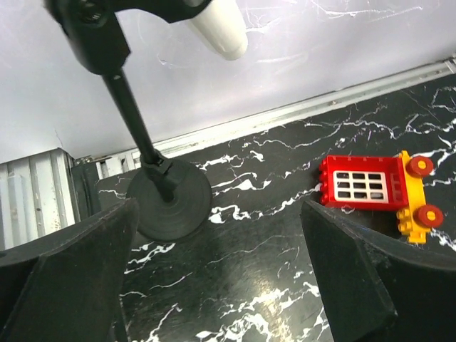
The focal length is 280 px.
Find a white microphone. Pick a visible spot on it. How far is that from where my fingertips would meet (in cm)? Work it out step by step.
Where the fingertips would meet: pixel (219, 207), depth ≈ 14.9 cm
White microphone: pixel (221, 23), depth ≈ 16.2 cm
Ahead = object depth - fingertip depth = 16.2 - 14.9 = 1.3 cm
Right of the fingertips ≈ 0.1 cm
Down from the fingertips ≈ -10.6 cm
Straight-line distance = √(ahead² + right² + down²) = √(1.3² + 0.1² + (-10.6)²) = 10.7 cm
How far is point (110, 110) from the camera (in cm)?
35.2
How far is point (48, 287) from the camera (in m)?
0.073
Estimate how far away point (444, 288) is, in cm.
5.5
